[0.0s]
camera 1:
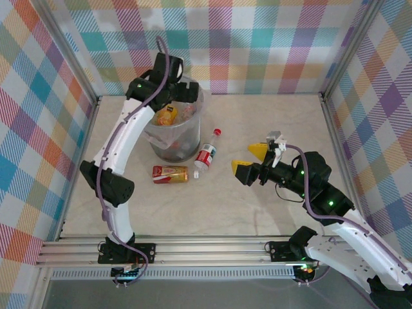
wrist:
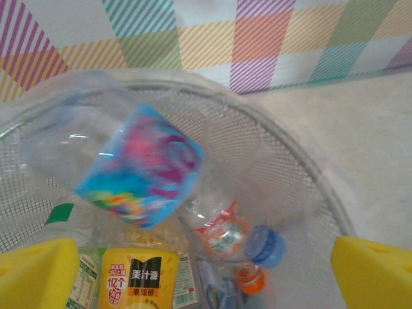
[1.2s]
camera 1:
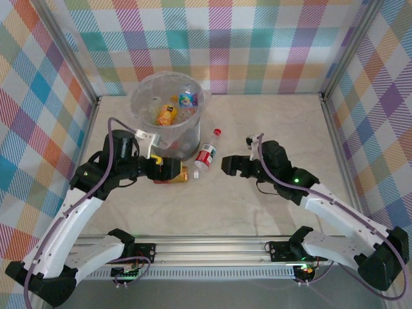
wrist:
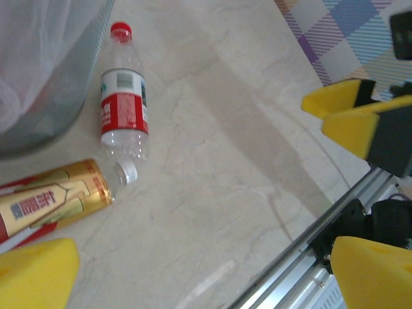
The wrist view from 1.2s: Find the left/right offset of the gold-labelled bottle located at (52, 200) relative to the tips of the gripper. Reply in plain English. 15.2 cm to the left, approximately.
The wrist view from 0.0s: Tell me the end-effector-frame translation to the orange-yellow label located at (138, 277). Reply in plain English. To get to the orange-yellow label located at (138, 277): 4.6 cm to the left, 8.6 cm down and 5.6 cm forward.
